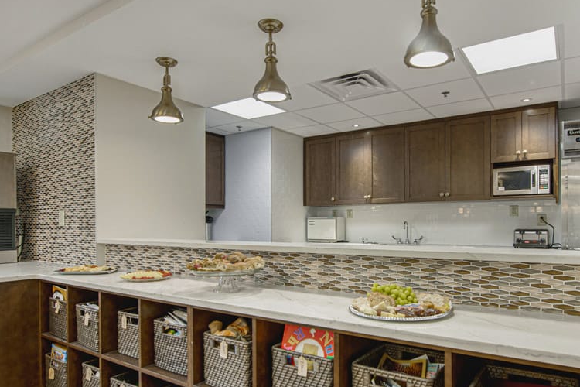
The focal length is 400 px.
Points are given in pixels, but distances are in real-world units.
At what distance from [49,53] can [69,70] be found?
330 millimetres

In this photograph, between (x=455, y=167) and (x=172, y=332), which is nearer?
(x=172, y=332)

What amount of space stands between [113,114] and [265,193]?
204 cm

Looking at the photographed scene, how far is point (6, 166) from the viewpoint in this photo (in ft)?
11.8

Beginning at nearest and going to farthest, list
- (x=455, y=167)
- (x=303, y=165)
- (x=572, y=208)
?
(x=572, y=208)
(x=455, y=167)
(x=303, y=165)

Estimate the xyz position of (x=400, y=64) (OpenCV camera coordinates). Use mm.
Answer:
(802, -906, 2933)

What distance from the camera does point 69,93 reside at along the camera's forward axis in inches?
139

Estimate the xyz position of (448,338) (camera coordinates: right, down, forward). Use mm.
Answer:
(474, 433, 1139)

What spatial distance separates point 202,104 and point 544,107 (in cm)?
328

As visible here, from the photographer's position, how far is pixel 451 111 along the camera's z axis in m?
4.15

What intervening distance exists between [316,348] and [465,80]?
2.63m

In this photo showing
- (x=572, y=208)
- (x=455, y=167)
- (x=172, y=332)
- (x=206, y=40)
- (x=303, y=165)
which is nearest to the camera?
(x=172, y=332)

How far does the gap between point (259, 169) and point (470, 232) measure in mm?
2593

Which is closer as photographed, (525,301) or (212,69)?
(525,301)

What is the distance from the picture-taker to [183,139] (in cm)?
394

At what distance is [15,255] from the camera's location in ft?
12.0

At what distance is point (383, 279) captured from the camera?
6.03 feet

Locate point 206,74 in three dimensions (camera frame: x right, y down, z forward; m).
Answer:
(-0.62, -0.88, 3.20)

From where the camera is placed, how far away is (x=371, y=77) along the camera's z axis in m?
3.24

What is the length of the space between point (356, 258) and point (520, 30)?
166cm

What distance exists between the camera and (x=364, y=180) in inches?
196

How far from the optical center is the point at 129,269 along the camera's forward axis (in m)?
3.09

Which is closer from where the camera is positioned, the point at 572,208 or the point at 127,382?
the point at 127,382
